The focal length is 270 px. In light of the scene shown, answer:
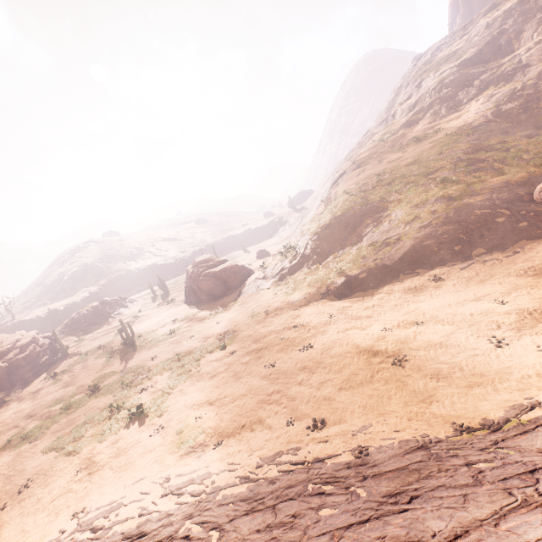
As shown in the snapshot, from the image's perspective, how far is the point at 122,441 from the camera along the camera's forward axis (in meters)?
13.1

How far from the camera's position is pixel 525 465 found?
4.61 m

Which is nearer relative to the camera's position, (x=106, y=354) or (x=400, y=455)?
(x=400, y=455)

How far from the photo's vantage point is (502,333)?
35.2 ft

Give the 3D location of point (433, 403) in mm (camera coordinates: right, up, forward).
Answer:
(5194, -4245, 8680)

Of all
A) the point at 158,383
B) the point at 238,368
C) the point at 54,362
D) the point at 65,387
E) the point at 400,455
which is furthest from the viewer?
the point at 54,362

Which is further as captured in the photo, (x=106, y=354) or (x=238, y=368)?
(x=106, y=354)

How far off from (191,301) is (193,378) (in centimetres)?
1949

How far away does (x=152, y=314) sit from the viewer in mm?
37156

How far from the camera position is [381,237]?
68.1ft

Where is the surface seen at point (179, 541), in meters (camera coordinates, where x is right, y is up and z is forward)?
(-1.89, -5.63, 5.64)

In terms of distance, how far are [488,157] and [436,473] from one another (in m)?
26.2

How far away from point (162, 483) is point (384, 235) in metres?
19.5

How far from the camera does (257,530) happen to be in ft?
16.8

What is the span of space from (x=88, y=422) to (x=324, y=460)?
15223 millimetres

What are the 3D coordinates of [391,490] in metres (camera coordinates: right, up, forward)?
(2.27, -4.13, 5.09)

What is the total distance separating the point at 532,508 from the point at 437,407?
5639 mm

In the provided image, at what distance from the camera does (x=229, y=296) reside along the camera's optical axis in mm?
29375

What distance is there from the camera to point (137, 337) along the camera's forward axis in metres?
28.7

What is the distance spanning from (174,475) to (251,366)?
21.3 feet

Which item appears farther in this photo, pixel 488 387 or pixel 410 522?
pixel 488 387

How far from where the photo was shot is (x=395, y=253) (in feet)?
62.2

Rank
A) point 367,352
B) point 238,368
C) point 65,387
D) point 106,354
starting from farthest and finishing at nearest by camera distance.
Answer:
point 106,354 > point 65,387 > point 238,368 > point 367,352
